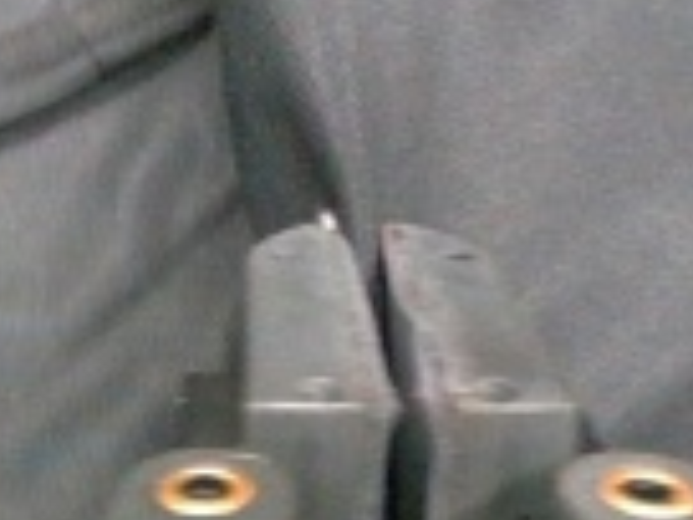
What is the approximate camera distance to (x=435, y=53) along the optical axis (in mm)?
168

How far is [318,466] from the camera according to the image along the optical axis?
0.263 ft

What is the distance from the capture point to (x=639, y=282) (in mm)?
153

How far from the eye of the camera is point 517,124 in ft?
0.543

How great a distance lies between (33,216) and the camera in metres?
0.159

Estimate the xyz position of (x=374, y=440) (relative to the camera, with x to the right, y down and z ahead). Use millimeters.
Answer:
(2, 13, 80)

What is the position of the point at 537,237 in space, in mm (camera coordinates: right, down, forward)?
(26, -3, 156)

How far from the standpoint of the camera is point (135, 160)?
165 millimetres

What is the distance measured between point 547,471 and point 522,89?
0.097m

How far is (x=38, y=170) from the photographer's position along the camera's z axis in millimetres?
163

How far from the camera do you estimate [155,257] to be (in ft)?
0.522

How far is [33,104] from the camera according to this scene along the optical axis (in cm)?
16.6

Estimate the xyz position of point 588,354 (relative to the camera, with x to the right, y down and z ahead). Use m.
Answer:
(0.031, 0.012, 0.146)

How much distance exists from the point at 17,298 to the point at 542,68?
0.084 metres
